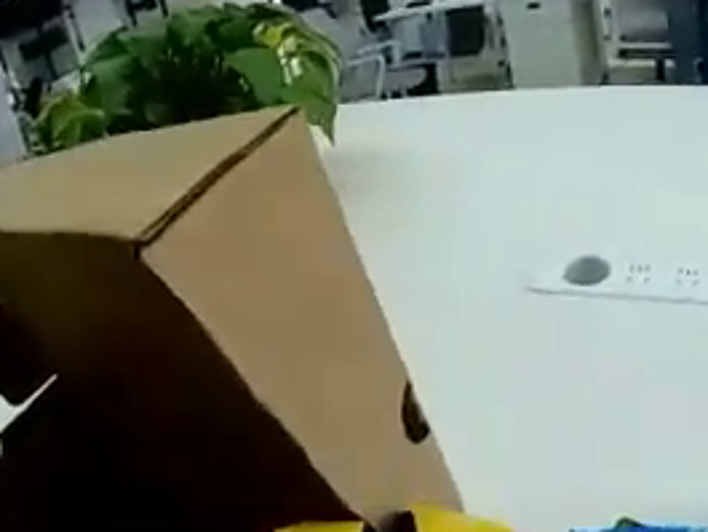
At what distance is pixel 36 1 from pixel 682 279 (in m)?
6.543

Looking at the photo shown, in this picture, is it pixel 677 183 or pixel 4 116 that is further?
pixel 4 116

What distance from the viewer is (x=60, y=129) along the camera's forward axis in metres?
0.587

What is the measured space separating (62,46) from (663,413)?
6.463 meters

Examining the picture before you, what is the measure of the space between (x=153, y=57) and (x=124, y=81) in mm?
40

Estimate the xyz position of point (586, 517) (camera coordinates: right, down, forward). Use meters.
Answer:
(0.119, 0.132, 0.254)

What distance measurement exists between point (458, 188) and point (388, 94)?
8.189 feet

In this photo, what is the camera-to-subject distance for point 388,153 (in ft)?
2.723

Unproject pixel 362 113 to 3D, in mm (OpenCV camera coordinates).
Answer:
(14, -305, 1099)

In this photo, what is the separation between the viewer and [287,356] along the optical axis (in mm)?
91

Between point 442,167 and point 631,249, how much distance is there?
32.7 cm

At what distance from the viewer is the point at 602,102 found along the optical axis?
2.641 feet

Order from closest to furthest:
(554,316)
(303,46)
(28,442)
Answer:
1. (28,442)
2. (554,316)
3. (303,46)

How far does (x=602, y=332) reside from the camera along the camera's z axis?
1.222 ft

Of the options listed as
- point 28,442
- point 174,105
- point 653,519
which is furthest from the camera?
point 174,105

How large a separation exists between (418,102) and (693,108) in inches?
20.46

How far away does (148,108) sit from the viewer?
56.8 cm

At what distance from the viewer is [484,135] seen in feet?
2.625

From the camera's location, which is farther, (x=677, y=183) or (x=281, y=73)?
(x=281, y=73)

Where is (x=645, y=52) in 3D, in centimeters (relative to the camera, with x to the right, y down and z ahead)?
(147.6, -110.3, 245.6)

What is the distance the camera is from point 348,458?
101mm

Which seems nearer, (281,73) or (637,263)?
(637,263)

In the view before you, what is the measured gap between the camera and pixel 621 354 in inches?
13.72
